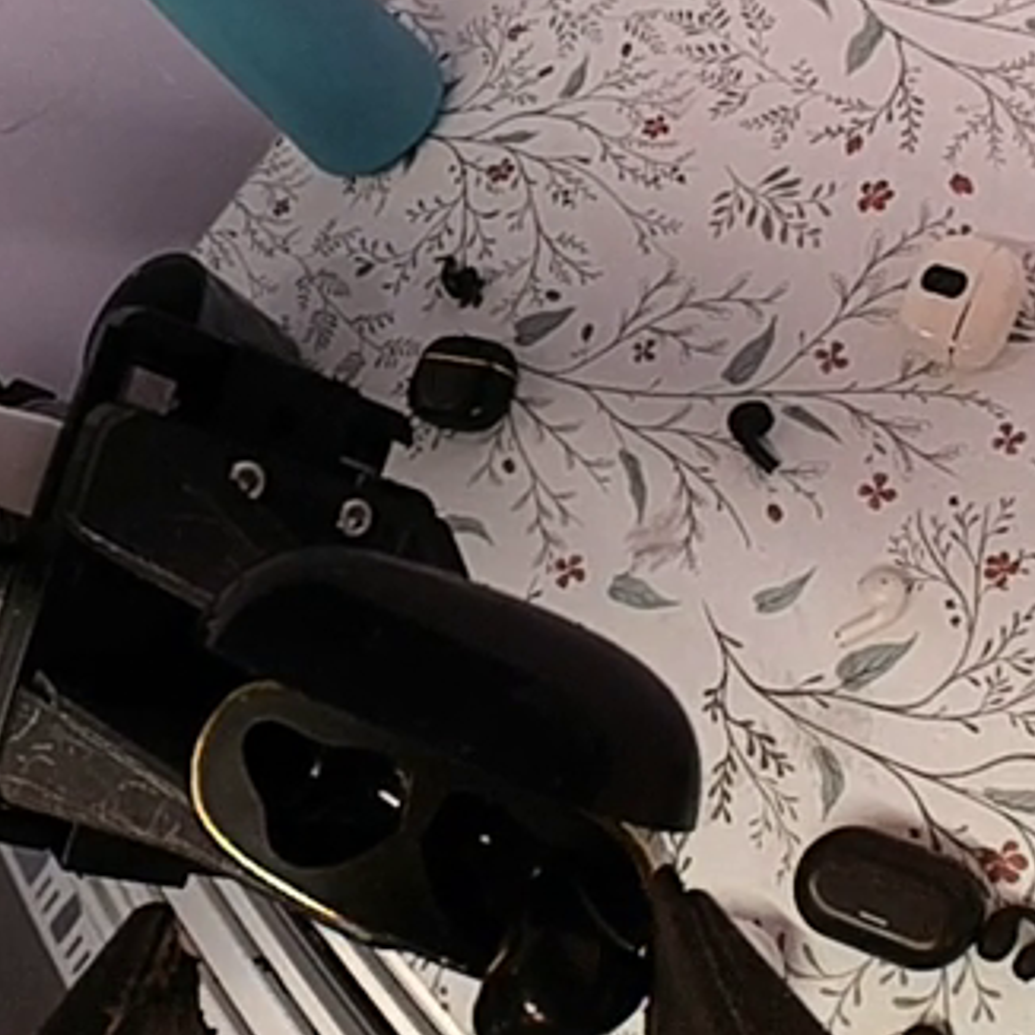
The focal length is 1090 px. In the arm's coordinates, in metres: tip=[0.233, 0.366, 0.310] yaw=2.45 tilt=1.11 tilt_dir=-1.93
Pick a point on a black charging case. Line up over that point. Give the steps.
Black charging case: pixel (884, 893)
Where the gripper would land: (466, 951)
Offset right in the picture ~ -0.007 m (as if seen from straight overhead; perspective puts the point's pixel right of the landing spot)
Offset up in the picture ~ 0.019 m
Picture right, in the arm's axes = (cos(yaw), sin(yaw)) = (cos(2.45), sin(2.45)) = (-0.770, 0.638)
Picture up, in the arm's axes = (-sin(yaw), cos(yaw)) = (-0.638, -0.770)
Move = offset right * picture right + offset up * picture up = -0.007 * (-0.770, 0.638) + 0.019 * (-0.638, -0.770) = (-0.007, -0.019) m
Target = tip + move = (0.233, 0.366) + (-0.007, -0.019) = (0.226, 0.347) m
Distance to move = sqrt((-0.007)**2 + (-0.019)**2) = 0.02025 m
Lined up before moving (within 0.02 m)? 0.02025 >= 0.02, so no
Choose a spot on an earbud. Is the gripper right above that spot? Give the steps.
Earbud: pixel (884, 588)
Where the gripper would land: (466, 951)
Offset right in the picture ~ 0.010 m
Offset up in the picture ~ 0.128 m
Picture right, in the arm's axes = (cos(yaw), sin(yaw)) = (cos(2.45), sin(2.45)) = (-0.770, 0.638)
Picture up, in the arm's axes = (-sin(yaw), cos(yaw)) = (-0.638, -0.770)
Move = offset right * picture right + offset up * picture up = 0.010 * (-0.770, 0.638) + 0.128 * (-0.638, -0.770) = (-0.089, -0.092) m
Target = tip + move = (0.233, 0.366) + (-0.089, -0.092) = (0.144, 0.274) m
Distance to move = sqrt((-0.089)**2 + (-0.092)**2) = 0.128 m
Lined up (within 0.02 m)? 0.128 >= 0.02, so no
